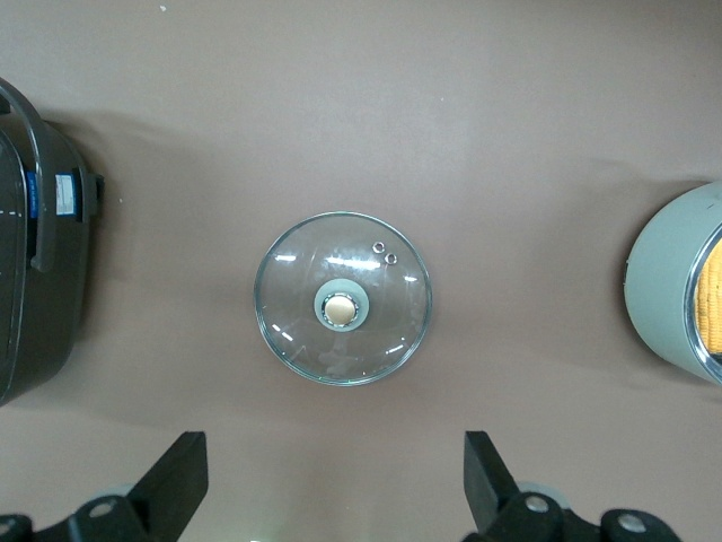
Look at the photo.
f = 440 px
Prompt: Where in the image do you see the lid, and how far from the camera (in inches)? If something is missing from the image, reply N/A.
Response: (344, 298), 21 inches

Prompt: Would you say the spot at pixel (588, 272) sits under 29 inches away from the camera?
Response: yes

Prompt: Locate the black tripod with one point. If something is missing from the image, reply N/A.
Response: N/A

